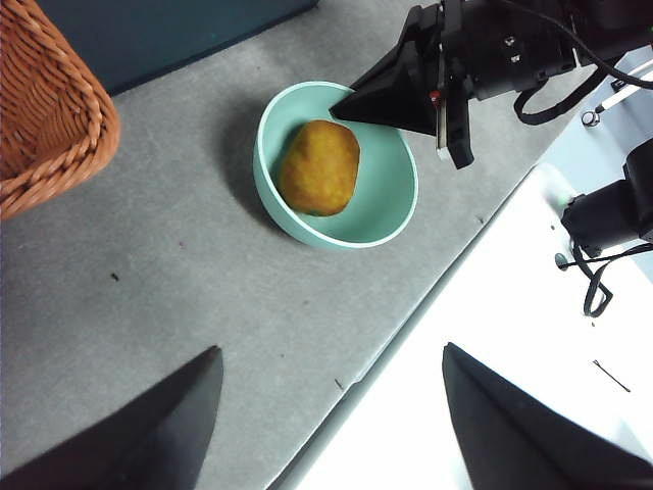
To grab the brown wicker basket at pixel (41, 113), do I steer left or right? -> left
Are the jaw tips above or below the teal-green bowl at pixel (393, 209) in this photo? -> below
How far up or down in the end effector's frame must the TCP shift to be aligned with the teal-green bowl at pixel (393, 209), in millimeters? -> 22 mm down
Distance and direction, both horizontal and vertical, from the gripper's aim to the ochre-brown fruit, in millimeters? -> 11 mm to the left / 11 mm up
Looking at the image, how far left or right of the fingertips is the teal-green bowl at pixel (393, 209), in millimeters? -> 42 mm to the right
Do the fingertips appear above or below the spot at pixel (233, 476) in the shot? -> above
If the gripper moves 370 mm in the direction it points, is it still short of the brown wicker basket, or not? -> no
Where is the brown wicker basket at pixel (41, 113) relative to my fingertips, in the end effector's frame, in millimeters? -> 159 mm to the left / 50 mm up / 155 mm forward
